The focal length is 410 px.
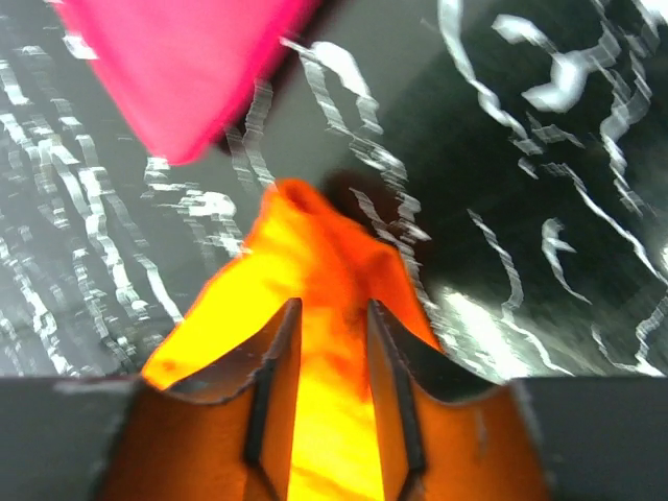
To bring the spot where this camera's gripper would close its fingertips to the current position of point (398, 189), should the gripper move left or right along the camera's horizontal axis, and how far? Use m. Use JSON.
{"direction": "right", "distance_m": 0.025}

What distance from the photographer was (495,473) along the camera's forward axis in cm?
3.7

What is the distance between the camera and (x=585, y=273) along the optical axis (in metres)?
0.131

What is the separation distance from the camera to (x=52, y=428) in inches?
1.25

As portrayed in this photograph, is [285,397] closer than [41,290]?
Yes

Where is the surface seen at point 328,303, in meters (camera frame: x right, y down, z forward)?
(-0.004, 0.020, 0.171)

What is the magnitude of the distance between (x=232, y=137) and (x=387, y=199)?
0.293ft

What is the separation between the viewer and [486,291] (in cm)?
15.1

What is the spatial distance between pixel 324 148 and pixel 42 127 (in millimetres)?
268

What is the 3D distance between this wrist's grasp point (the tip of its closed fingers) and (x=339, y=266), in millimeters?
23

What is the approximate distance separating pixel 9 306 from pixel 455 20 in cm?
58.1

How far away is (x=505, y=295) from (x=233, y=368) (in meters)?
0.104

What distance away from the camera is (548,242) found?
13.5 centimetres

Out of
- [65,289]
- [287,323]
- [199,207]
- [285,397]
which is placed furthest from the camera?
[65,289]

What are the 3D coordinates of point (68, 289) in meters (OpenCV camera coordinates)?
(-0.249, 0.032, 0.373)

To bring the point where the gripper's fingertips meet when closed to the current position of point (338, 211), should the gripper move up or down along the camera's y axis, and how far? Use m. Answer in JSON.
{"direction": "up", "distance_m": 0.038}

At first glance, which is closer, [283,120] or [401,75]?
[401,75]

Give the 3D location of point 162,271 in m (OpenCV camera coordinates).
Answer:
(-0.118, 0.011, 0.273)

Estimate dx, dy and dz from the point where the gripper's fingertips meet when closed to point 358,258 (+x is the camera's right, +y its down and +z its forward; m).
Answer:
(0.010, -0.018, 0.019)

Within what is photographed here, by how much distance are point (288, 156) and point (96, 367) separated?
12.95 inches

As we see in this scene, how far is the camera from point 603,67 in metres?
0.114

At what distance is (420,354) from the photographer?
0.093 metres

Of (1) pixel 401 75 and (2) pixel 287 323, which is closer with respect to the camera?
(2) pixel 287 323

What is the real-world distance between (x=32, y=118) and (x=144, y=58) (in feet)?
0.665

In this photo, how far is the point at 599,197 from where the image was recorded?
0.403 feet

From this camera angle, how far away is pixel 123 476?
3.2cm

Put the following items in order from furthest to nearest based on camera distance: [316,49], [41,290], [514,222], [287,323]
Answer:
[41,290]
[316,49]
[514,222]
[287,323]
